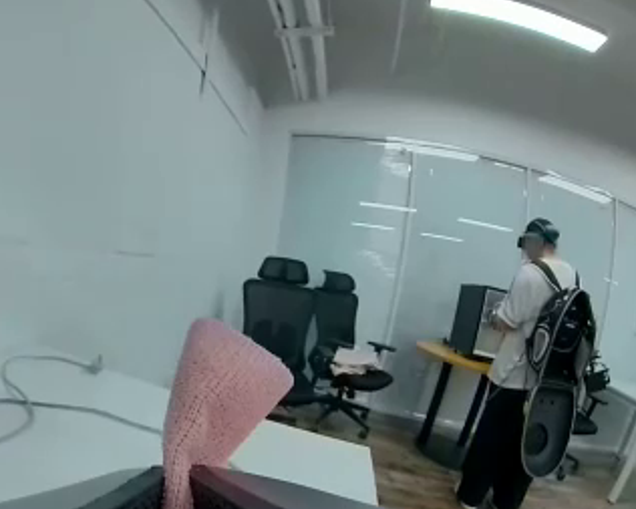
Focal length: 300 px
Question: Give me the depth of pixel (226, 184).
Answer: 211.1 cm

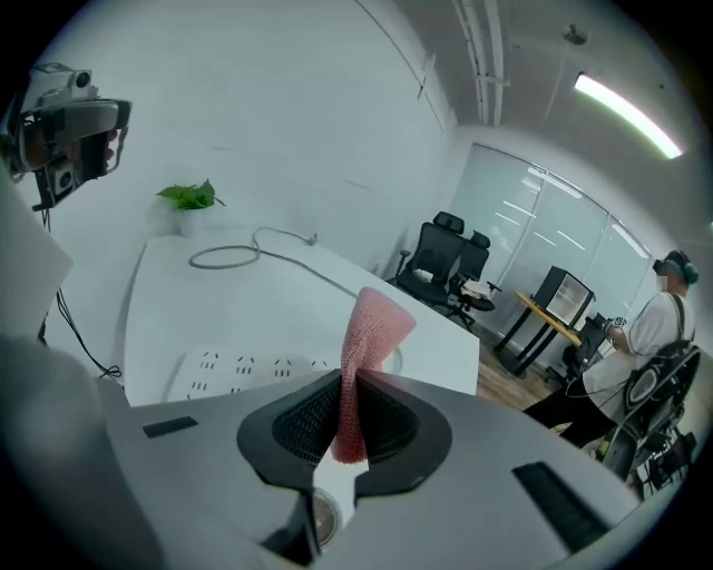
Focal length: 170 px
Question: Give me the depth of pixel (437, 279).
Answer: 178.1 cm

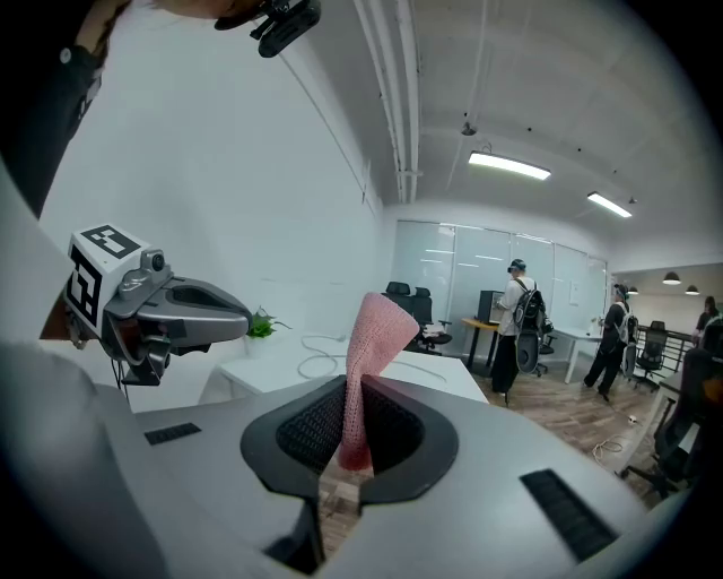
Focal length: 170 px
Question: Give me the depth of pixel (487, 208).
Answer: 265.9 cm

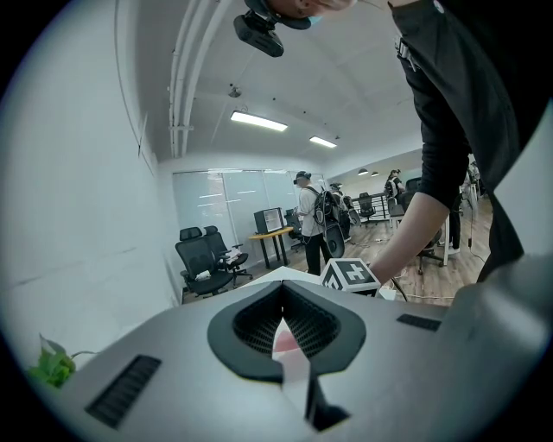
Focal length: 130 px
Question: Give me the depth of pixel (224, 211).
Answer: 281.9 cm

